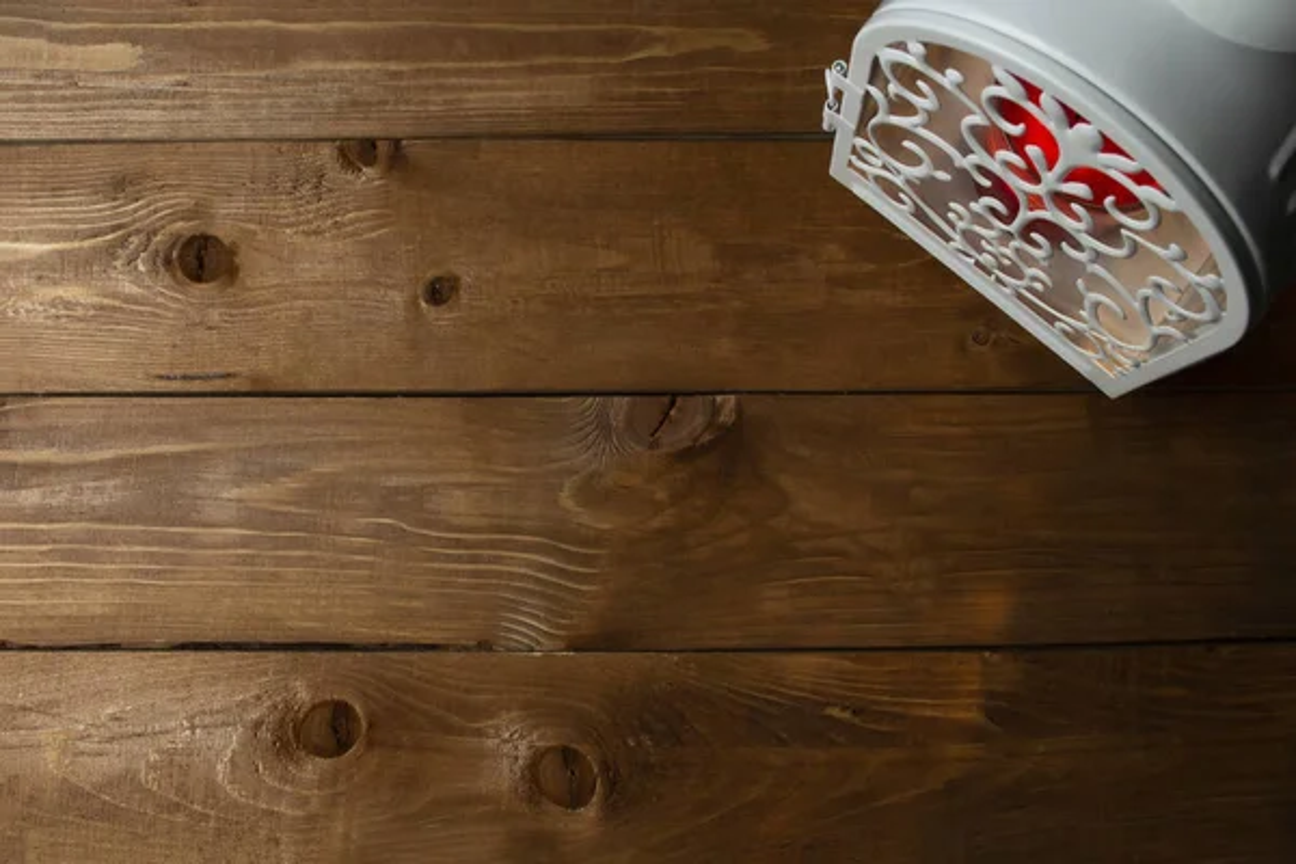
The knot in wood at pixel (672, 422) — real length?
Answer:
My estimate is 0.044 metres.
